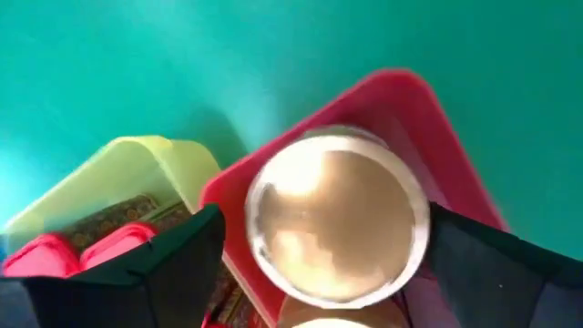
- Which way to the yellow tray near (137,174) from the tool tip, left or right?
Options: left | right
- left
- Please estimate how far the yellow tray near (137,174) lies ahead of the gripper tips along its pointing axis.
Options: 14.5 centimetres | 9.7 centimetres
- 9.7 centimetres
